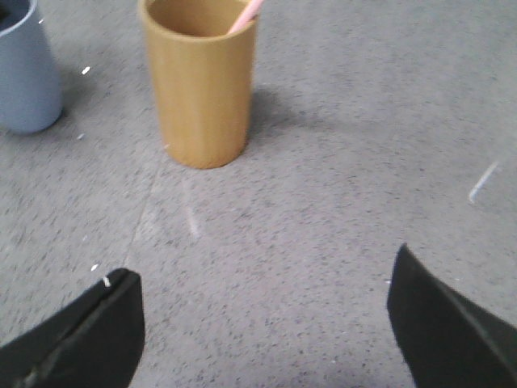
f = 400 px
- pointing at the blue cup seen at (31, 100): required horizontal and vertical move
(A) 7.6 inches right / 0.7 inches up
(B) 7.6 inches left / 0.7 inches up
- (B) 7.6 inches left / 0.7 inches up
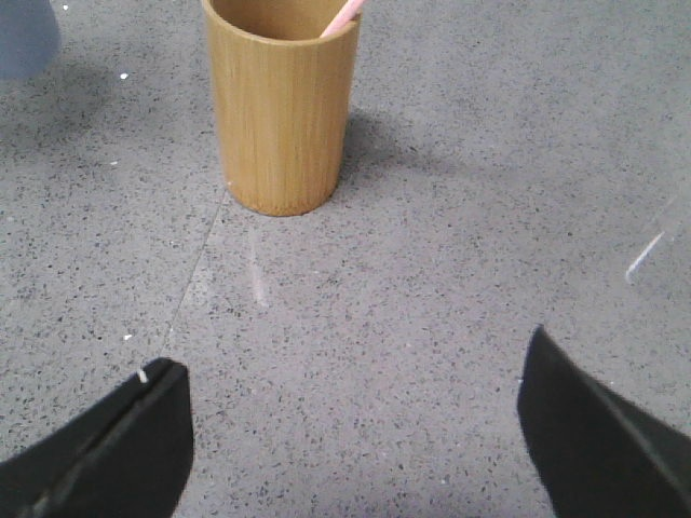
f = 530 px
- pointing at the tan bamboo holder seen at (282, 78): required horizontal and vertical move
(A) 1.3 inches right / 2.2 inches up
(B) 1.3 inches right / 2.2 inches down
(C) 1.3 inches left / 2.2 inches down
(D) 1.3 inches left / 2.2 inches up
- (D) 1.3 inches left / 2.2 inches up
